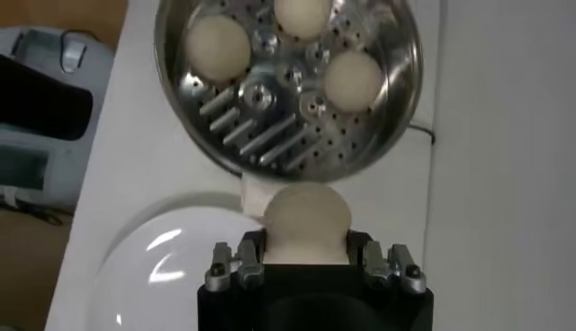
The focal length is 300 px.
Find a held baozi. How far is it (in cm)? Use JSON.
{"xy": [304, 222], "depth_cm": 21.6}
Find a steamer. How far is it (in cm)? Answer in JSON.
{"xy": [396, 117], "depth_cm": 34.8}
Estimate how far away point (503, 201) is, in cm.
40.9
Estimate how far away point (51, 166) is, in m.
0.907
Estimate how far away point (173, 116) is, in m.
0.499
